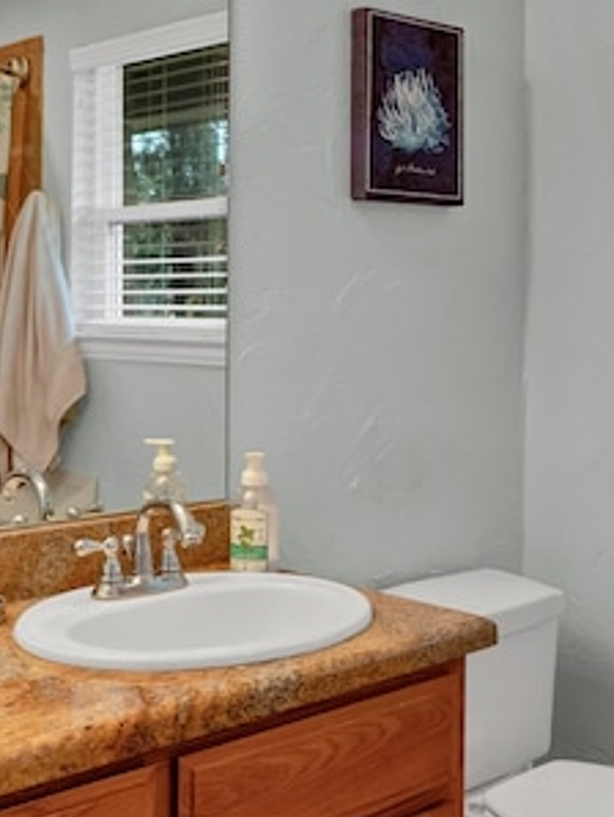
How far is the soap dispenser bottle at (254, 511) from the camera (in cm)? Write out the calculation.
Endpoints: (254, 451), (254, 571)
Actual size ≈ 20.5 cm
Size in pixels = 571 - 451 = 120 px
Focal length ≈ 1290 px
Depth = focal length × actual size / size in pixels = 1290 × 20.5 / 120 = 220.4 cm
